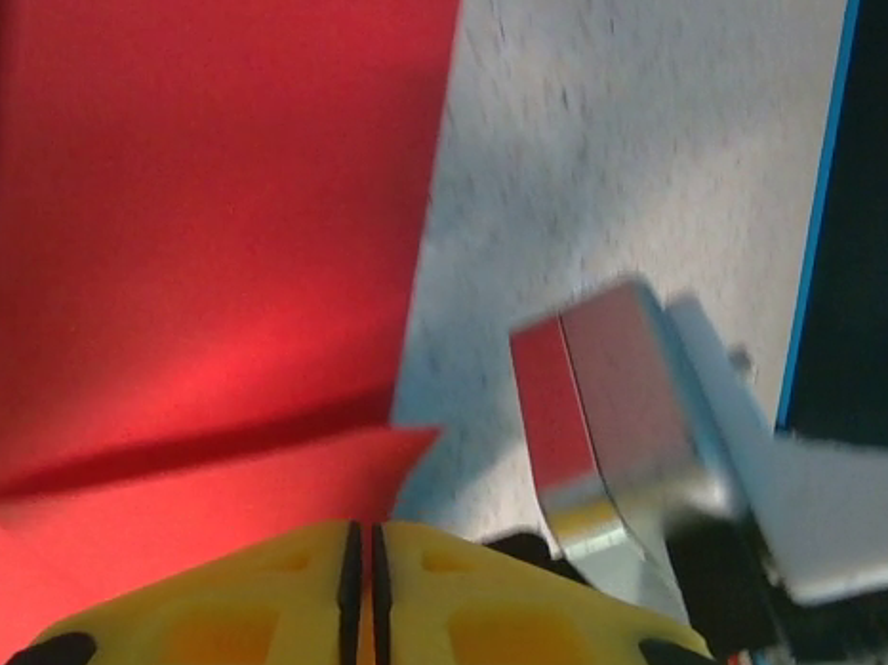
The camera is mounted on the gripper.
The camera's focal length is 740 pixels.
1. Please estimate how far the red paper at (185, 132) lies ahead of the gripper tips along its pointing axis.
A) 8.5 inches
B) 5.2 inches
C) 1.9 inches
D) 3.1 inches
C)
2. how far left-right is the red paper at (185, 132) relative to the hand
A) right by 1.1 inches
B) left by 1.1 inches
B)
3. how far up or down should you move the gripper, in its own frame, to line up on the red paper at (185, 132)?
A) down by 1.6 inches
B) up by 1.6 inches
B)
